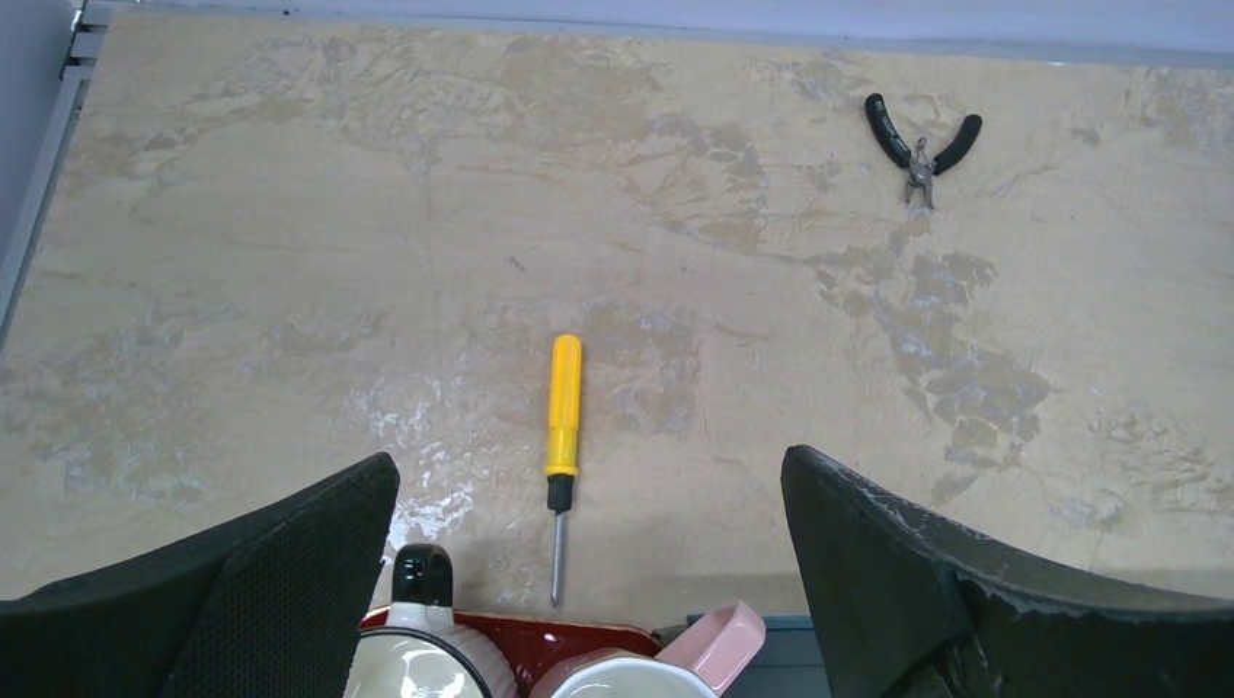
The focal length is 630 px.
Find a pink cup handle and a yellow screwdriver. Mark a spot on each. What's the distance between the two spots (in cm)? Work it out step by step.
Pink cup handle: pixel (718, 646), depth: about 23.6 cm
Yellow screwdriver: pixel (568, 348), depth: about 35.8 cm
Gap in the image plane: about 13.3 cm
Depth gap = 35.8 - 23.6 = 12.2 cm
Distance = sqrt(gap in the image plane^2 + depth gap^2) = sqrt(13.3^2 + 12.2^2) = 18.0 cm
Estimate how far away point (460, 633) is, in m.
0.277
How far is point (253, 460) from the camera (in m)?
0.337
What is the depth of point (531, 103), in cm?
43.0
